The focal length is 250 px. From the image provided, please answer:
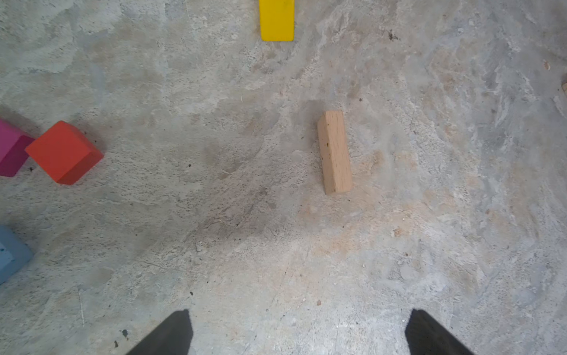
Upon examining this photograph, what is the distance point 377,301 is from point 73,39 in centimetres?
31.6

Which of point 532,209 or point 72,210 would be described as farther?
point 532,209

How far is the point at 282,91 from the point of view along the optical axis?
220mm

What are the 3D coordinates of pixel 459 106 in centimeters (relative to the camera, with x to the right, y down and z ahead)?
(17.3, -6.4, 23.4)

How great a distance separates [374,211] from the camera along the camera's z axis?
21.3 cm

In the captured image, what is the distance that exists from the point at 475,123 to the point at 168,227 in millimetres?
292

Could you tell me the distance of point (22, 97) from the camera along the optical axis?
0.203 m

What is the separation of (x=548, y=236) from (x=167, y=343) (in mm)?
326

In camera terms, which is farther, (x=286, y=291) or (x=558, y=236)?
(x=558, y=236)

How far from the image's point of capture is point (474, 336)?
20.6 cm

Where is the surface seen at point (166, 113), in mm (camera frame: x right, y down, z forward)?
(-94, -48, 210)

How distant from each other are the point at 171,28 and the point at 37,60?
0.332 feet

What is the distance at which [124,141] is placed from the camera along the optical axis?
8.04 inches

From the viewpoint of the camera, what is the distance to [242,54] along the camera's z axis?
0.222 m

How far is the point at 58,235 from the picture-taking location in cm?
19.2

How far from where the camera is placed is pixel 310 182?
8.34 inches

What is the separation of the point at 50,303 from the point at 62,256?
31mm

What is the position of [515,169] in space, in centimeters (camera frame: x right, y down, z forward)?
(22.9, -0.7, 23.1)

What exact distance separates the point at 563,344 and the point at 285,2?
0.379 m

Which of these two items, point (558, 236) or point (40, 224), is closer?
point (40, 224)

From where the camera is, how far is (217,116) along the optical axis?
0.213 metres
